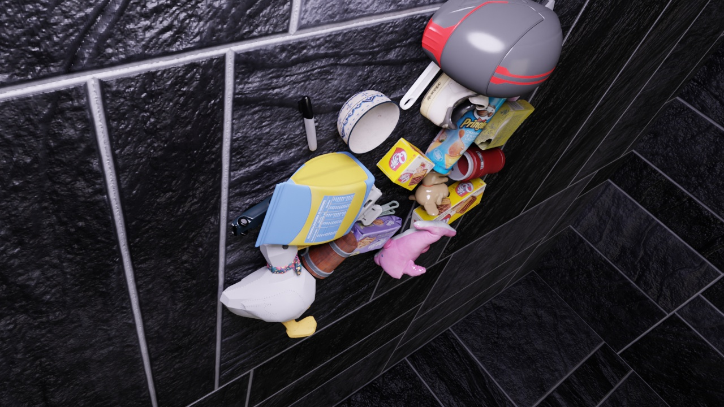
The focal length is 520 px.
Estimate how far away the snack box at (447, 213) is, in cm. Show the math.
Edge pixels: (410, 228), (482, 180)
Actual size across the view ≈ 25.2 cm
Size in pixels = √((482 - 410)² + (228 - 180)²) = 87 px
Depth = focal length × actual size / size in pixels = 520 × 25.2 / 87 = 150.6 cm
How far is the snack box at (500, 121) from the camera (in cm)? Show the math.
Edge pixels: (524, 99), (481, 149)
Actual size across the view ≈ 15.6 cm
Size in pixels = √((524 - 481)² + (149 - 99)²) = 66 px
Depth = focal length × actual size / size in pixels = 520 × 15.6 / 66 = 122.9 cm
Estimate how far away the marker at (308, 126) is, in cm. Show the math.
Edge pixels: (302, 96), (315, 150)
Actual size across the view ≈ 9.2 cm
Size in pixels = √((315 - 302)² + (150 - 96)²) = 56 px
Depth = focal length × actual size / size in pixels = 520 × 9.2 / 56 = 85.4 cm
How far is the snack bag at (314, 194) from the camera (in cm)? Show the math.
Edge pixels: (256, 247), (373, 175)
Actual size across the view ≈ 25.5 cm
Size in pixels = √((373 - 256)² + (247 - 175)²) = 137 px
Depth = focal length × actual size / size in pixels = 520 × 25.5 / 137 = 96.8 cm
